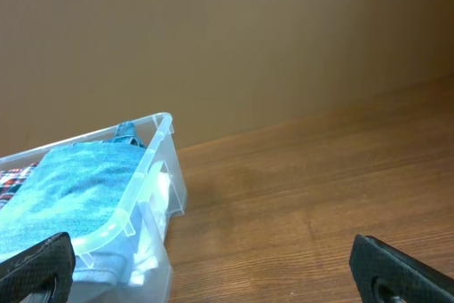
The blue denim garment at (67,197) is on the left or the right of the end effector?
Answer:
left
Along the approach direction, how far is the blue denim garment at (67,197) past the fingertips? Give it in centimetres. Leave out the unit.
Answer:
20
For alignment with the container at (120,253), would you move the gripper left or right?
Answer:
left
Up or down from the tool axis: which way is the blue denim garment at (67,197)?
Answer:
down
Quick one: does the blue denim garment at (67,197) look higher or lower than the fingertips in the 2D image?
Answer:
Higher.
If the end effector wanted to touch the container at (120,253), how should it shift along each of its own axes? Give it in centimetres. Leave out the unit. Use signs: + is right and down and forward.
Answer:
[-8, 12, 11]
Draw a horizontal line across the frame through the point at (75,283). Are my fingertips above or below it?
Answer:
Above.
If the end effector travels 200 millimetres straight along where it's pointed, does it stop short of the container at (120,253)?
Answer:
Nope.
